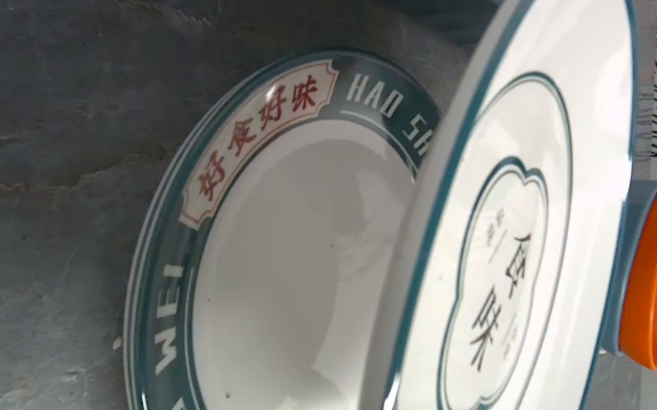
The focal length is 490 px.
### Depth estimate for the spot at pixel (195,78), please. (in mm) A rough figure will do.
194

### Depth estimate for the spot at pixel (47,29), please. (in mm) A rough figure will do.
158

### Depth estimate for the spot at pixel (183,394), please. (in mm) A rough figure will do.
171

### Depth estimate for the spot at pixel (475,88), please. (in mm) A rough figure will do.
89

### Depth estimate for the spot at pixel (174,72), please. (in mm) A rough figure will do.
188

